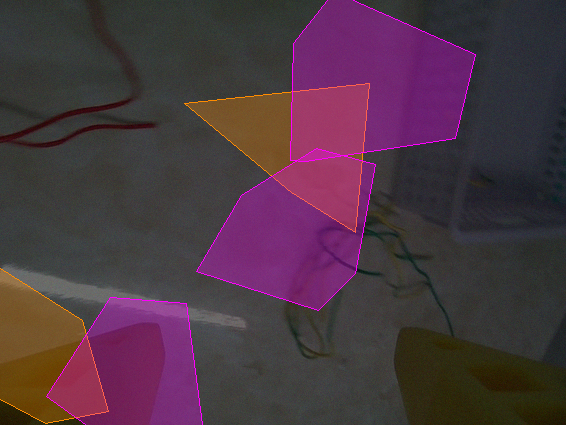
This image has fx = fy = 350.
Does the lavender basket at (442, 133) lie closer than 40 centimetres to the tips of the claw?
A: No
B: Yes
B: Yes

